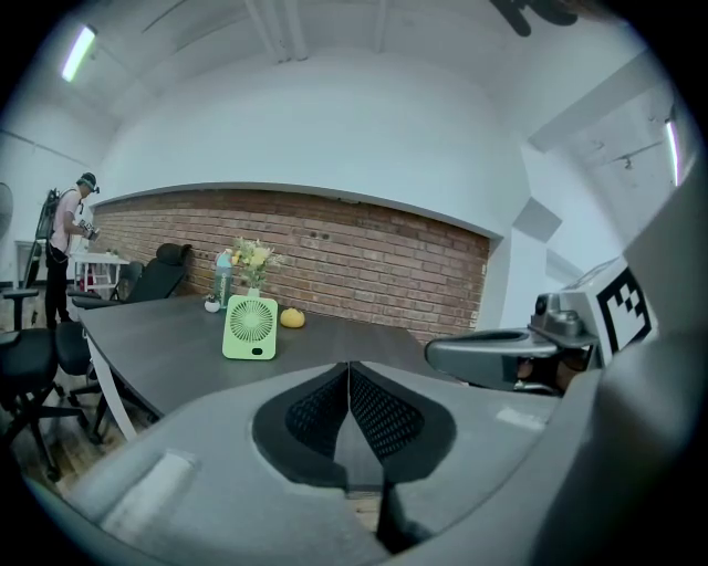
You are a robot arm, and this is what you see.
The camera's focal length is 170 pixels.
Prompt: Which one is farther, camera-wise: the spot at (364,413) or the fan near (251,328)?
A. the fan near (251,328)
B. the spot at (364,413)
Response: A

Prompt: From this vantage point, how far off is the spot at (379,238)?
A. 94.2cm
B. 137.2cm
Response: A

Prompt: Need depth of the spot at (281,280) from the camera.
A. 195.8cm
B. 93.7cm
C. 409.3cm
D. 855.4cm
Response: B

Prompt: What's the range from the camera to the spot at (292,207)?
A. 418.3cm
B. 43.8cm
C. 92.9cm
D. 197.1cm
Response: C

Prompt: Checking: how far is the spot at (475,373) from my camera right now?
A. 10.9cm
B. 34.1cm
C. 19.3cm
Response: A

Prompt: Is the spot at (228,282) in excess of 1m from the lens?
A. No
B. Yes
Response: A

